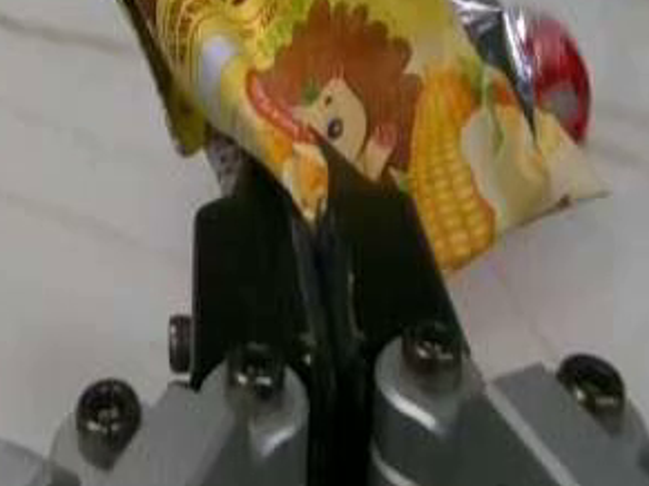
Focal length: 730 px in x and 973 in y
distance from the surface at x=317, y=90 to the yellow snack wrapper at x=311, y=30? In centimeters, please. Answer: Close to 0.8 centimetres.
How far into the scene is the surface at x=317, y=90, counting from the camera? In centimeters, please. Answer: Approximately 13.3 centimetres.
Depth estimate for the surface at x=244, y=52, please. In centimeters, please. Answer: 12.8 centimetres, roughly.
